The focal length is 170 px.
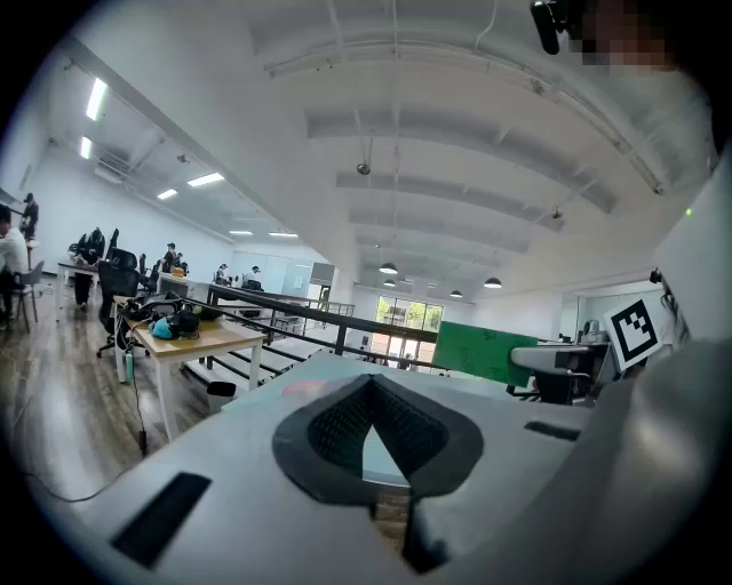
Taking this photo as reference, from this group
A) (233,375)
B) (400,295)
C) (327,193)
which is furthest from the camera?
(400,295)

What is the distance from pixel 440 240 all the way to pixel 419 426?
5.917 m

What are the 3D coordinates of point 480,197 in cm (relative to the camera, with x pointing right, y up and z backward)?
(241.2, 206.7, -309.7)

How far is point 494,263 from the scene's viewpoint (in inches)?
218.75

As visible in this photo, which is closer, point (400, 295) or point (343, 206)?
point (343, 206)

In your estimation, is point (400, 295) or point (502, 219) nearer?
point (502, 219)

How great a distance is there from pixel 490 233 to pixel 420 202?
237.0 centimetres

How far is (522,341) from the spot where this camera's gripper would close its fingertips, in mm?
210

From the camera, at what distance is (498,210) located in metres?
3.049

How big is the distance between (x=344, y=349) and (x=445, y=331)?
108.6cm

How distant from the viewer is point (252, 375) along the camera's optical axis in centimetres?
113.0

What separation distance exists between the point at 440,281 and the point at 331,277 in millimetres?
4399

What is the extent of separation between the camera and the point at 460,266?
250.88 inches

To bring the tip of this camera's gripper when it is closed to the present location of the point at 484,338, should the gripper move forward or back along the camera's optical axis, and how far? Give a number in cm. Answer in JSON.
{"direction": "forward", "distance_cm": 10.5}

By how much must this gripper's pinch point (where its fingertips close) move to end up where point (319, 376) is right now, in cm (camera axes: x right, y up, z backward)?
(-24.1, -34.3, -63.6)

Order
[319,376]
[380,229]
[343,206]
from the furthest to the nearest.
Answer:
[380,229]
[343,206]
[319,376]

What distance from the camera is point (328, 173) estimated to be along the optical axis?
10.694ft

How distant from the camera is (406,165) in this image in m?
2.822

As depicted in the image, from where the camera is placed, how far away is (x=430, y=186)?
3245 mm

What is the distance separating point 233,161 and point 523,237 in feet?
21.014

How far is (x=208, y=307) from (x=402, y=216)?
189.89 inches

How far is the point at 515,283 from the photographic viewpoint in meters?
5.241

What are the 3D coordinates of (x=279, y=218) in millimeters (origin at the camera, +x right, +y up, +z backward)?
(-1428, 1169, -2451)

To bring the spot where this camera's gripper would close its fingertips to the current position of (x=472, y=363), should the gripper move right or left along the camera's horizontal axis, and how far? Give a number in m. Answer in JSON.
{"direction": "right", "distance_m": 0.138}

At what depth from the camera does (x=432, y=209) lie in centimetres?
401.3

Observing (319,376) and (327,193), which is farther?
(327,193)

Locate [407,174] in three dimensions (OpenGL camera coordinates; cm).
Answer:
(77.3, 239.9, -307.4)
